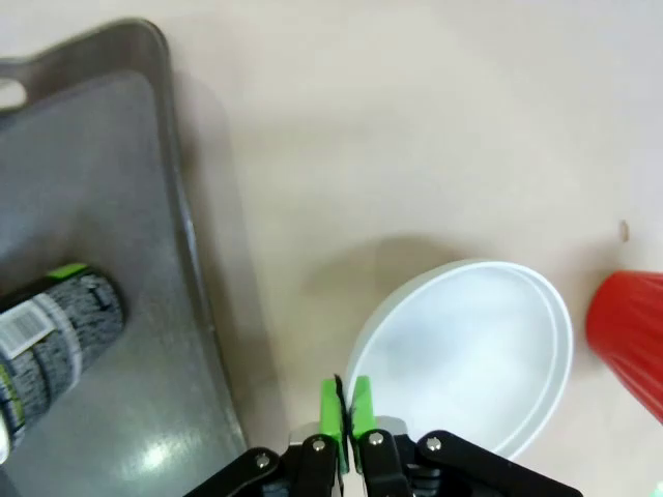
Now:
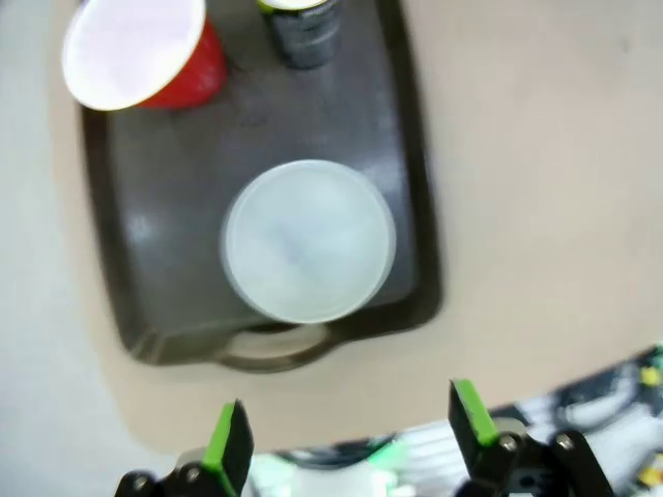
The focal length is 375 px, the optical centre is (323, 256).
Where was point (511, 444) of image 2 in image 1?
on the gripper
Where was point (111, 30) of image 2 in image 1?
out of view
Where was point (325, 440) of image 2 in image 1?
out of view
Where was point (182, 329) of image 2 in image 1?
out of view
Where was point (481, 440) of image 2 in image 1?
on the gripper
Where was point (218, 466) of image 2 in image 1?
on the gripper
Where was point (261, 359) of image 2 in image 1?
out of view
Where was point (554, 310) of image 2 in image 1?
out of view
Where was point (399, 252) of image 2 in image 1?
out of view
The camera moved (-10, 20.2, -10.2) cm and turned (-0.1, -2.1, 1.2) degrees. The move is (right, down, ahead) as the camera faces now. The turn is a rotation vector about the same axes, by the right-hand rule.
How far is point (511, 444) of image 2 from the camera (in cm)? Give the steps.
Same point in image 1: it moves with the camera, so can't triangulate
Depth by eye ~ 8.7 cm
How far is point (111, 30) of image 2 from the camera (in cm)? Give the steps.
Same point in image 1: out of view, so can't triangulate
Depth by eye ~ 16.3 cm
